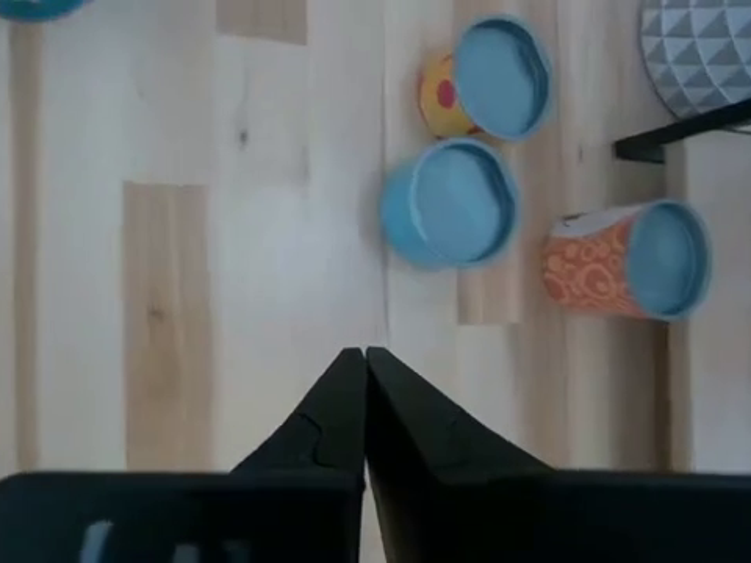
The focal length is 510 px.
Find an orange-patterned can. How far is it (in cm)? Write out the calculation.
Location: (626, 258)
Opposite edges: (627, 207), (627, 316)
Apparent size = 316 - 207 = 109 px
Physical size ≈ 5.8 cm
Distance from the camera = focal length * physical size / apparent size = 510 * 5.8 / 109 = 27.1 cm
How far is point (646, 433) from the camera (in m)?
0.340
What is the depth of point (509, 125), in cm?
26.5
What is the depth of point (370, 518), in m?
0.270
